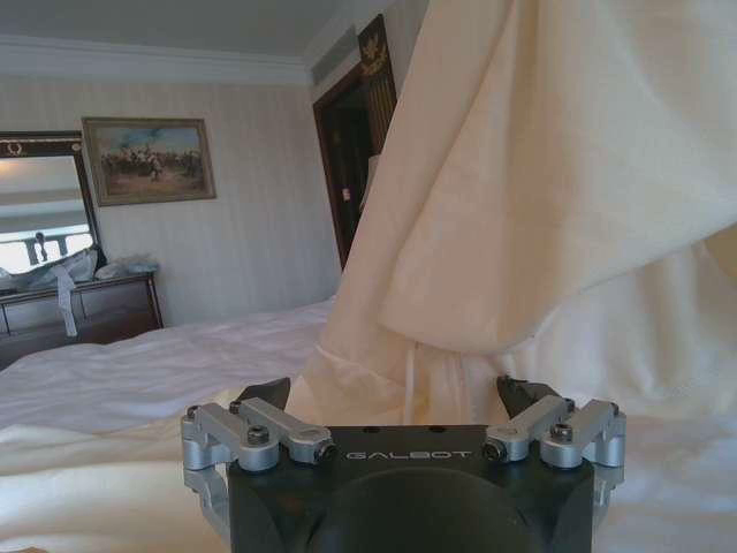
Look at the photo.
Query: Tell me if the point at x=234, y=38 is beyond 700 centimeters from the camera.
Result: no
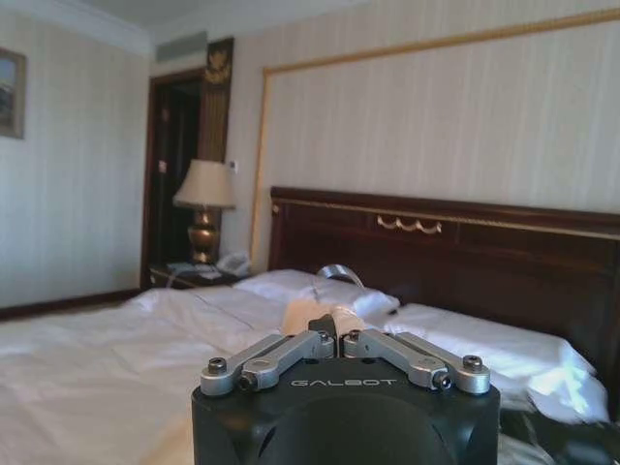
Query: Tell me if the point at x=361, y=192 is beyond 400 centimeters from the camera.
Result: no
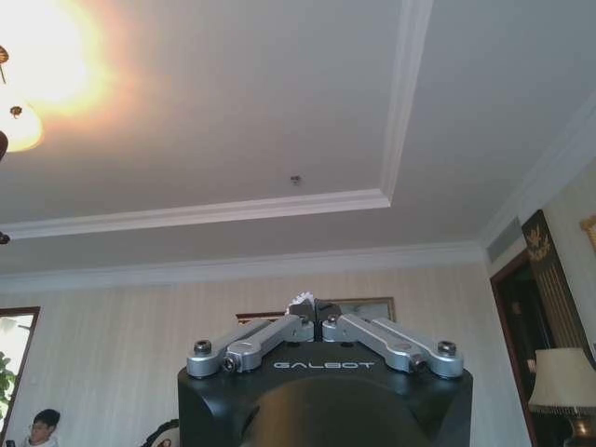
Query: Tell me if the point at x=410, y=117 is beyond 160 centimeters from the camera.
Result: yes
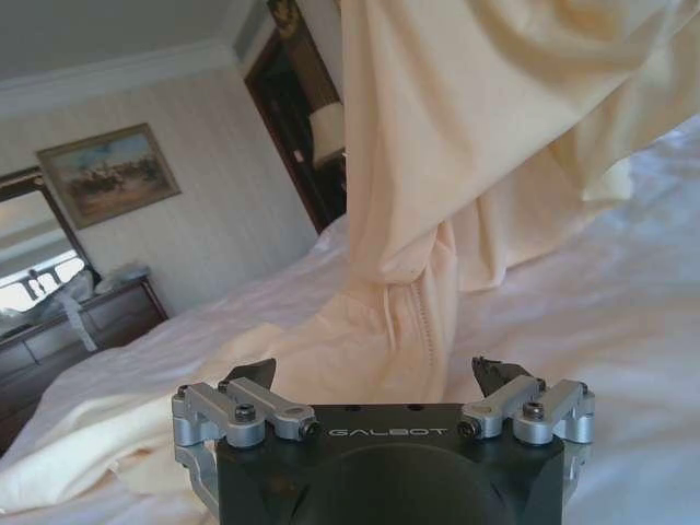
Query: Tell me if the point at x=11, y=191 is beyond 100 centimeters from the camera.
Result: yes
